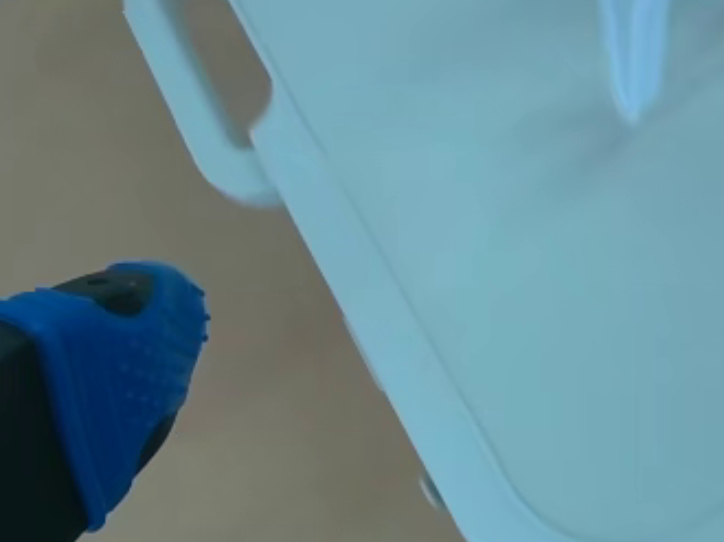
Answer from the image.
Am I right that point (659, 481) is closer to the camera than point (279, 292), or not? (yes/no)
Yes
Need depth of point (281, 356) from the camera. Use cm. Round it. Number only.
56
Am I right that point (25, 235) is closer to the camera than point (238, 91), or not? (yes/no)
No
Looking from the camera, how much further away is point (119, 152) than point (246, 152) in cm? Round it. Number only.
33
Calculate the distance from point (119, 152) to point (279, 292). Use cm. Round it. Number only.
18
